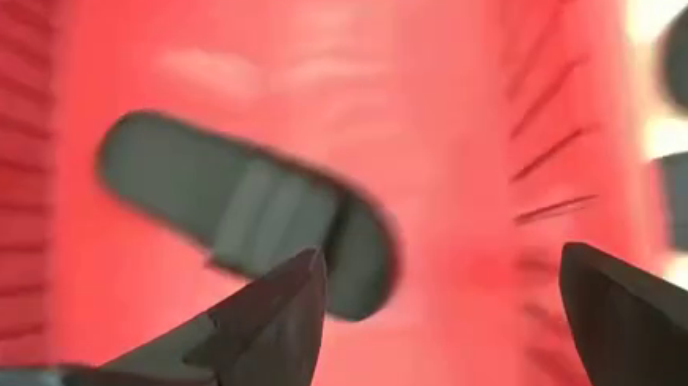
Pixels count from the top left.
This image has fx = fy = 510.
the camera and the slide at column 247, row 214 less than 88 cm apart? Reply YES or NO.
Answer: YES
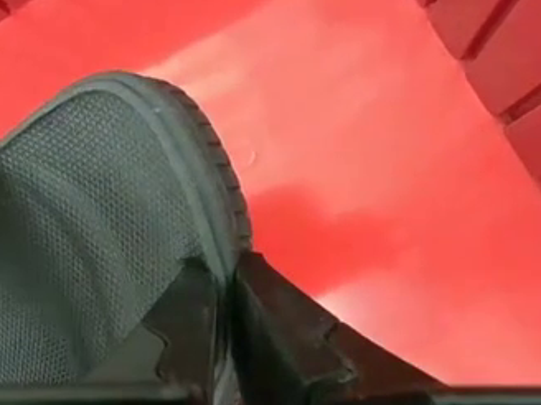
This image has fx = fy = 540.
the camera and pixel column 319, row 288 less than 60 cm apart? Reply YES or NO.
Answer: YES
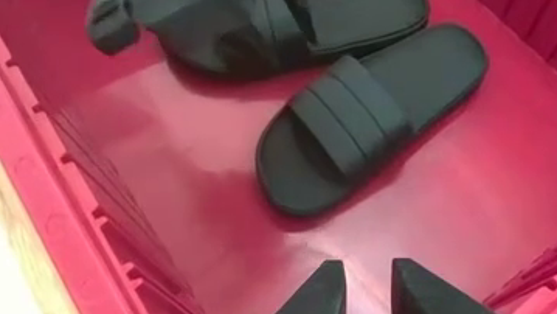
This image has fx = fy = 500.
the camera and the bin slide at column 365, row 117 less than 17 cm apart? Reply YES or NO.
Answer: NO
